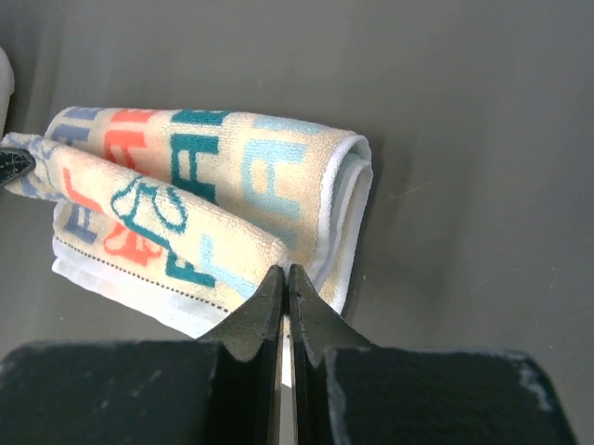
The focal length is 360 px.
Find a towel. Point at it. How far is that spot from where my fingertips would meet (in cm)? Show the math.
Where the fingertips would meet: pixel (293, 279), depth ≈ 14.9 cm
Towel: pixel (180, 204), depth ≈ 16.7 cm
Ahead = object depth - fingertip depth = 16.7 - 14.9 = 1.8 cm
Right of the fingertips ≈ -5.3 cm
Down from the fingertips ≈ -3.3 cm
Total distance = sqrt(ahead^2 + right^2 + down^2) = sqrt(1.8^2 + (-5.3)^2 + (-3.3)^2) = 6.5 cm
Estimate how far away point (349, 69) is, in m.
0.189
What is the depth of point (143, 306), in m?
0.233
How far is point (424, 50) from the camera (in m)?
0.173
